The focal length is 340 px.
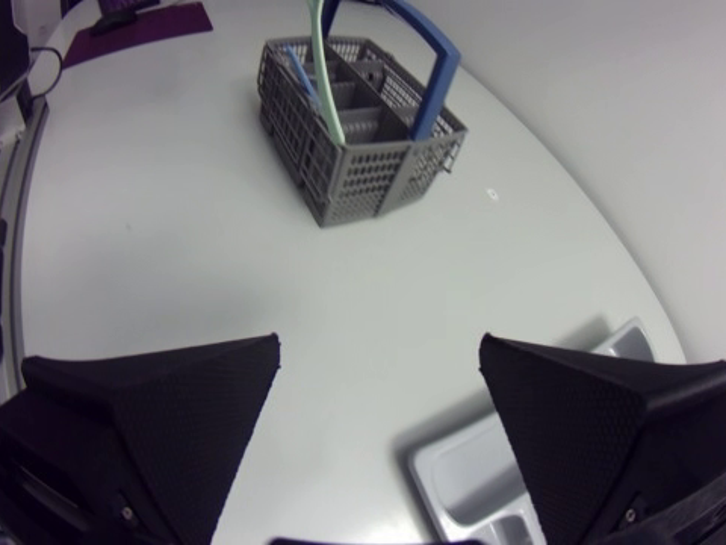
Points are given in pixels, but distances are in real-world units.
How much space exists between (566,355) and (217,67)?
614 mm

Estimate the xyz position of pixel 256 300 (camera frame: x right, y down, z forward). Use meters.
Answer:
(-0.097, 0.026, 0.302)

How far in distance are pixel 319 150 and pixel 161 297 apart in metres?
0.195

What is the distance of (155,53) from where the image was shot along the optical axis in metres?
0.456

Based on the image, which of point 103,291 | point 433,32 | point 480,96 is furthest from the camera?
point 480,96

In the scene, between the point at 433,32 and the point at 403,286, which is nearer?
the point at 433,32

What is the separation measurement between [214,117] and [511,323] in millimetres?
461

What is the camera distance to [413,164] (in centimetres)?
31.5

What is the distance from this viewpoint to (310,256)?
339 mm

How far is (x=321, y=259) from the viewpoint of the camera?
1.115ft

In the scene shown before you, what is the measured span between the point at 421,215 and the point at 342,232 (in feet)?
0.343

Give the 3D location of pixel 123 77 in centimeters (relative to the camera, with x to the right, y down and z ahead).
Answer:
(-41.3, -31.8, 40.6)

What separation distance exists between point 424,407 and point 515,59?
28.06 inches

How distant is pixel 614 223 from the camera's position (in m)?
0.545

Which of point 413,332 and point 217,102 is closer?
point 413,332

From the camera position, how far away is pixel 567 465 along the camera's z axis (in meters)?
0.055

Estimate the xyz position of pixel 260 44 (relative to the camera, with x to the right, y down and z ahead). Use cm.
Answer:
(-20.4, -43.3, 53.6)

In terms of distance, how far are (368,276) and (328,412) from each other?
140mm

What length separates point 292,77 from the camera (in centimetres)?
29.0

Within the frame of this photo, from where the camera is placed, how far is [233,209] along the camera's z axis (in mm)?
342

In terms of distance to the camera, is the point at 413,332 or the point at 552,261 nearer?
the point at 413,332

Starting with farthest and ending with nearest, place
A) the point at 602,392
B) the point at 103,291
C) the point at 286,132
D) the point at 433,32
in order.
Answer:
the point at 286,132 → the point at 103,291 → the point at 433,32 → the point at 602,392

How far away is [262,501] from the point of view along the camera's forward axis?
0.715ft
